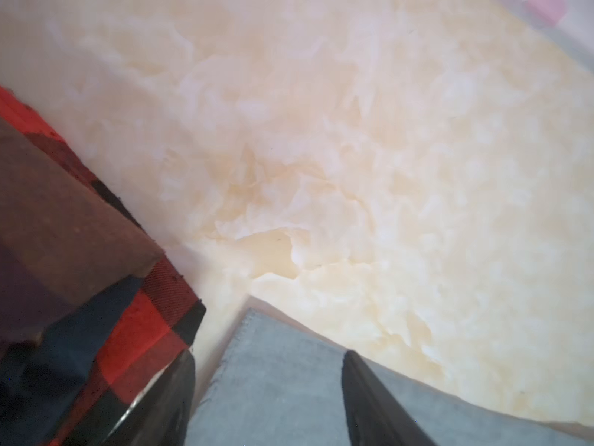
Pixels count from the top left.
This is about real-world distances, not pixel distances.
The distance from pixel (x=95, y=36) to pixel (x=200, y=432) is 22 centimetres.
Pixel (x=179, y=379) and pixel (x=200, y=432) differ in depth, and the closer of them is pixel (x=179, y=379).
Pixel (x=95, y=36) appears at a camera distance of 12 centimetres.
As the crow flies, pixel (x=547, y=308) to pixel (x=343, y=213) is 17 centimetres.
Pixel (x=547, y=308) is at a depth of 21 centimetres.
The camera depth at pixel (x=267, y=203) is 15 centimetres.
